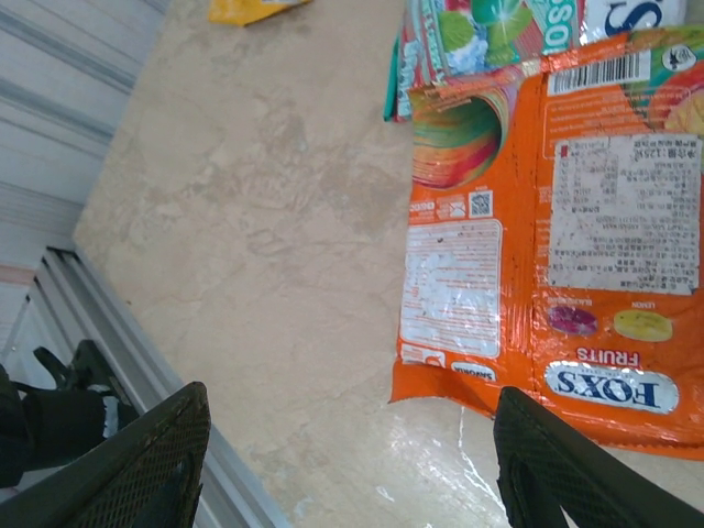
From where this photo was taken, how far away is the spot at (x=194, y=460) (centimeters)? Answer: It's roughly 8.4 centimeters from the lens.
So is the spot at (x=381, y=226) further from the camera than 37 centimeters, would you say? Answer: No
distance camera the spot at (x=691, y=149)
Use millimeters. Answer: Maybe 156 millimeters.
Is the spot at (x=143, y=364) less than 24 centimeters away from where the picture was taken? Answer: No
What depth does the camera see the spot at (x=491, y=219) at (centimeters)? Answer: The spot at (x=491, y=219) sits about 19.4 centimeters away.
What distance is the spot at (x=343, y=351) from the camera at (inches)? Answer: About 10.3 inches from the camera.
